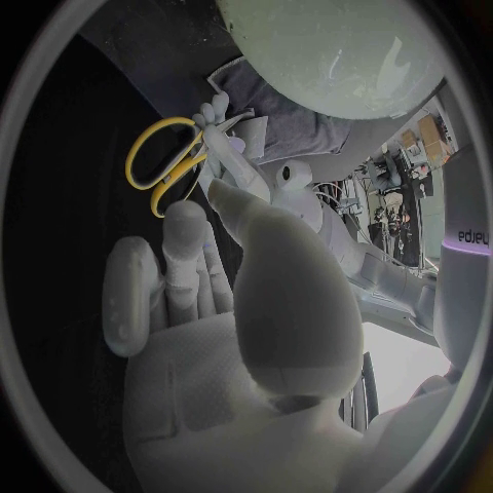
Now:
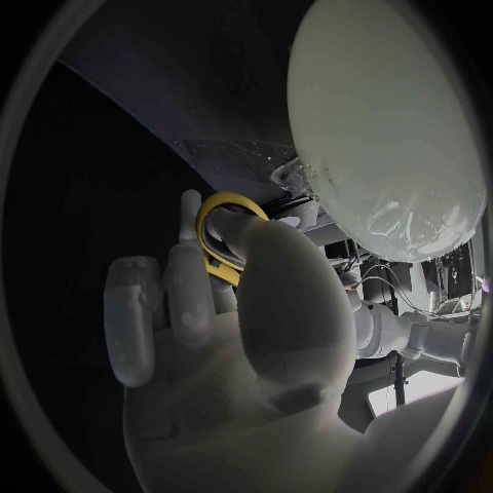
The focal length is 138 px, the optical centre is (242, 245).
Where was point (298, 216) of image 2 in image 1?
[241, 137]
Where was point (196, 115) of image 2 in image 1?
out of view
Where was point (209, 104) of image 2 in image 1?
out of view
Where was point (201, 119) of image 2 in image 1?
out of view
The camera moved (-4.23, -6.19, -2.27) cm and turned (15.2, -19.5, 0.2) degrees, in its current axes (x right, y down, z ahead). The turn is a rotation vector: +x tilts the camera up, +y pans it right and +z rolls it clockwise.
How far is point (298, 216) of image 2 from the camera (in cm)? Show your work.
In image 1: (241, 137)
Lens distortion: too large to triangulate
Depth ≈ 34.0 cm
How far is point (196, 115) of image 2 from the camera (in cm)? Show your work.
In image 1: out of view, so can't triangulate
Depth ≈ 13.0 cm
